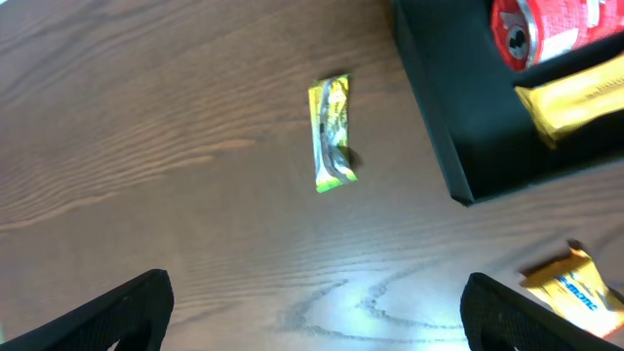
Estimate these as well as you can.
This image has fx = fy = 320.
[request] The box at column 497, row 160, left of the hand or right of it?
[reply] Right, as far as I can tell.
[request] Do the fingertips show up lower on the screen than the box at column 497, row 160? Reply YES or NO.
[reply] YES.
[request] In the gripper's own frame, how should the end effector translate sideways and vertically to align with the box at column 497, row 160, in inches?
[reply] The in-plane displacement from the gripper axis to the box at column 497, row 160 amounts to 7.1 in right and 2.0 in down.
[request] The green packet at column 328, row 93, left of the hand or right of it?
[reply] Right, as far as I can tell.
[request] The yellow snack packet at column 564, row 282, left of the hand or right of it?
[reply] Right, as far as I can tell.
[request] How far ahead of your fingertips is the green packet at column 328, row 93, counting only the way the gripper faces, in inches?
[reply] Around 10.1 in forward.
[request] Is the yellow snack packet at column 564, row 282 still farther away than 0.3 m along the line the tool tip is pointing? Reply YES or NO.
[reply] NO
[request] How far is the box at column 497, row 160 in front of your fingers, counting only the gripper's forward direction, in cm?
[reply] Approx. 21.4 cm.
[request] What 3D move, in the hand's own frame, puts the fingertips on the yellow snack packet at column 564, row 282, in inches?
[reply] Shift 8.7 in right, 5.3 in down and 5.4 in forward.
